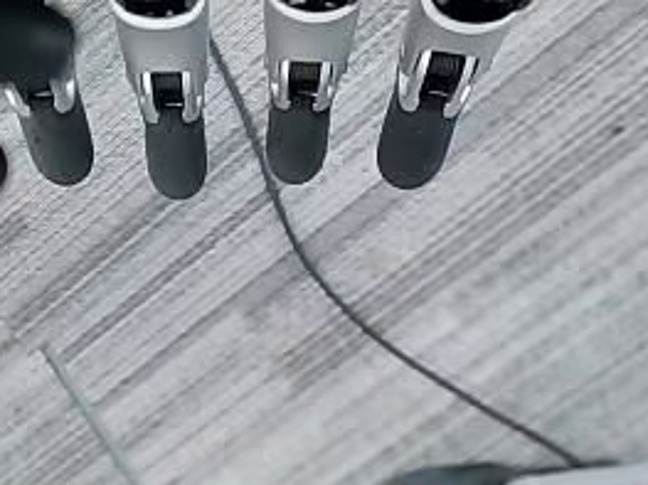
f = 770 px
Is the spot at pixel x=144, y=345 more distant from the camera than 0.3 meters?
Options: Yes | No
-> Yes
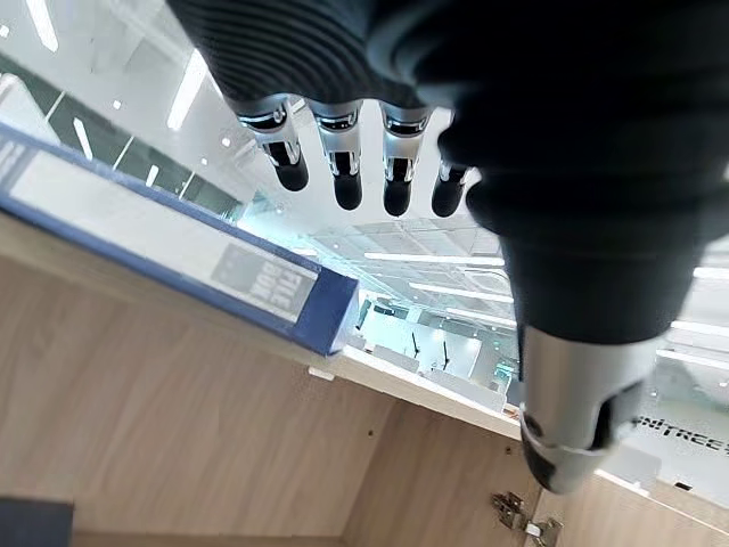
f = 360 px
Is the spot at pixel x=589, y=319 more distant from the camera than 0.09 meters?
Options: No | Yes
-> No
